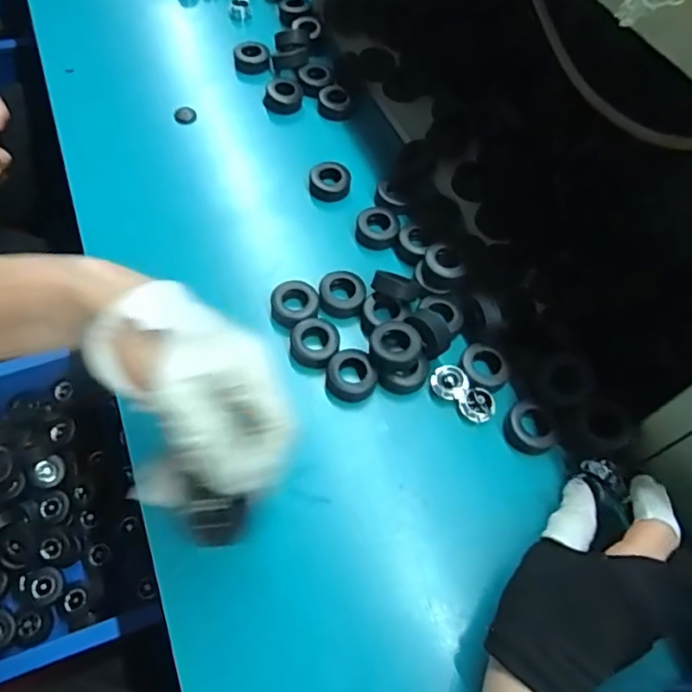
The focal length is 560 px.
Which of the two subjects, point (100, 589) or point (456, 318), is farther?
point (100, 589)

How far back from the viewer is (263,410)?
0.274 metres

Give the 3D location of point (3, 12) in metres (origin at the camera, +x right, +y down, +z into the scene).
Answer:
(-0.604, -0.588, 0.974)

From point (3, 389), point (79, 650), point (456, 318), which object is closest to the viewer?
point (456, 318)

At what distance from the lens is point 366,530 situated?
0.366 meters

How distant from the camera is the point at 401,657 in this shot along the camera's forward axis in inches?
13.10

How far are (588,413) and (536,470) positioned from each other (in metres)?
0.051

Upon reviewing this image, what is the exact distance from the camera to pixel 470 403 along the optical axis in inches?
15.74

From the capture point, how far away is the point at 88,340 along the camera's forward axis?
0.265m

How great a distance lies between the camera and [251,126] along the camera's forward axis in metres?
0.560

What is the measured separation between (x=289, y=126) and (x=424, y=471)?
372mm

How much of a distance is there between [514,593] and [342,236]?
0.307 m

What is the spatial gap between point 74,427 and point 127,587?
0.617 ft

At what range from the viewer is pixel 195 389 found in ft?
0.835

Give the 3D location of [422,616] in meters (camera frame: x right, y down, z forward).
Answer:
(0.046, 0.165, 0.341)

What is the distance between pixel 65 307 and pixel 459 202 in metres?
0.340

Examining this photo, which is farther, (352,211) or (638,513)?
(352,211)

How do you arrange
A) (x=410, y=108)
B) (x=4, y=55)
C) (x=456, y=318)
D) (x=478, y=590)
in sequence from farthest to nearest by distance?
1. (x=4, y=55)
2. (x=410, y=108)
3. (x=456, y=318)
4. (x=478, y=590)

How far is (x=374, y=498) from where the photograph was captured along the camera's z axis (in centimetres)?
37.3

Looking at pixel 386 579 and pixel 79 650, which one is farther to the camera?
pixel 79 650

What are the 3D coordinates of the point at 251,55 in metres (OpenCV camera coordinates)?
(-0.098, -0.301, 0.581)

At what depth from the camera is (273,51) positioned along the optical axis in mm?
584

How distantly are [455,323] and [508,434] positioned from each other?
9.1 centimetres
